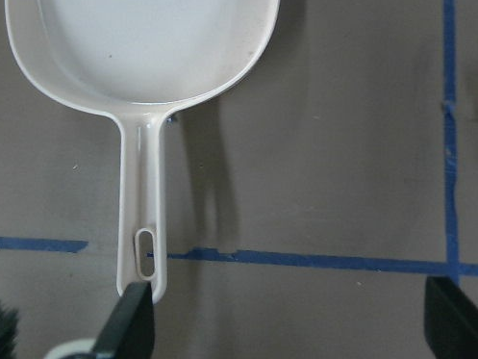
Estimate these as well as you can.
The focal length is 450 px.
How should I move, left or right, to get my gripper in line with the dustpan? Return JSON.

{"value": "left"}

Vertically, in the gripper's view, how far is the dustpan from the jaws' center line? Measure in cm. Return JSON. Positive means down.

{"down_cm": -12}

